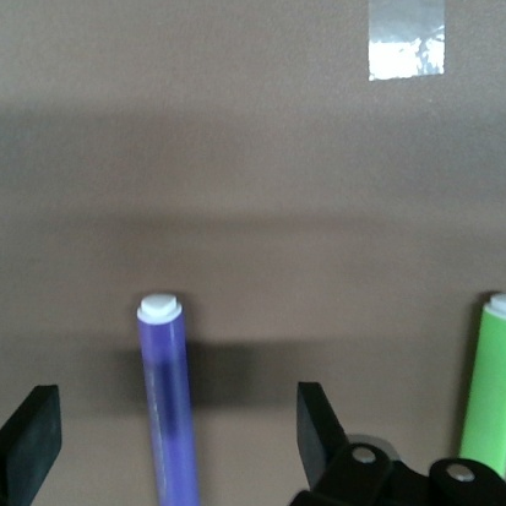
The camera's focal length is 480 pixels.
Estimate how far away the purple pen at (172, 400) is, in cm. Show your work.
Physical span ~ 1.6 cm
Opposite edges: (147, 403), (190, 399)
Span in the image = sqrt((190 - 147)**2 + (403 - 399)**2) = 43 px
Depth = focal length * physical span / span in the image = 480 * 1.6 / 43 = 17.9 cm
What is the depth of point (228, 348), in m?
0.173
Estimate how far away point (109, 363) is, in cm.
17.4
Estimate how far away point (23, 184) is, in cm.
15.8
